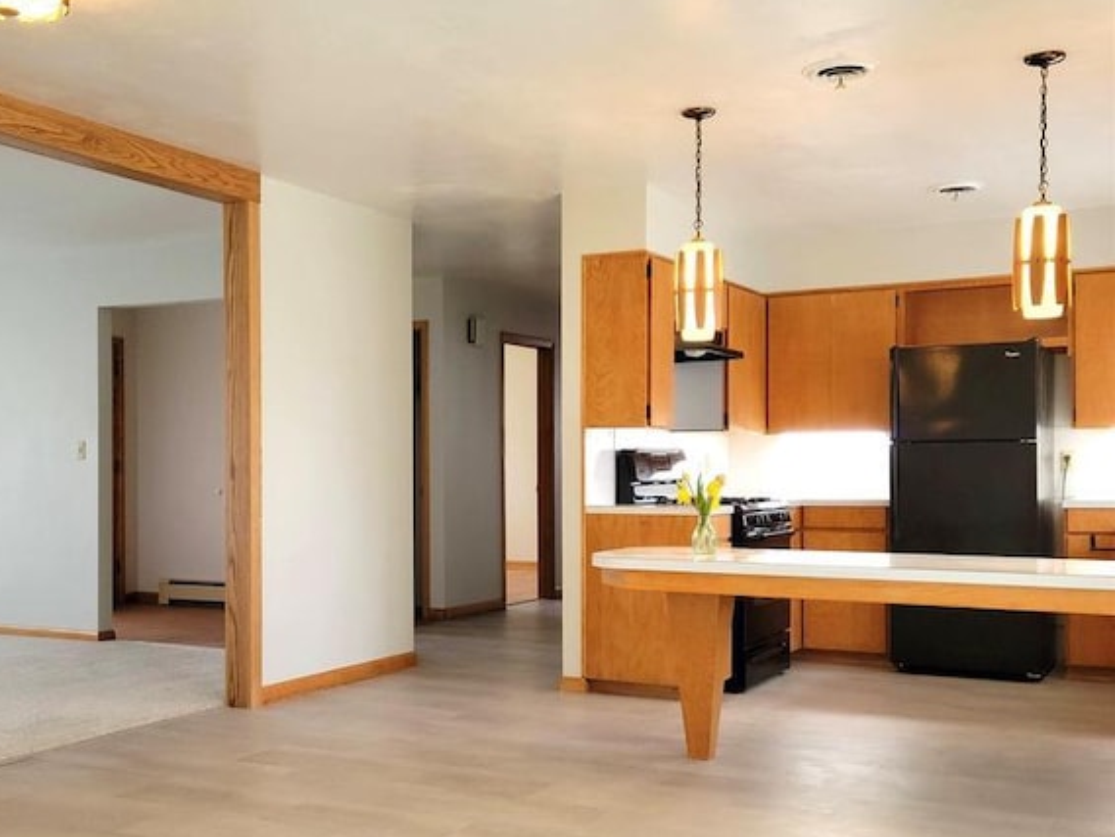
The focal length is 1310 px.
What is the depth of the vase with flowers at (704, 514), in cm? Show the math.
Endpoints: (701, 471), (694, 553)
Actual size ≈ 30.8 cm
Apparent size = √((701 − 694)² + (553 − 471)²) = 82 px
Distance from the camera = focal length × actual size ÷ apparent size = 1310 × 30.8 ÷ 82 = 492.0 cm
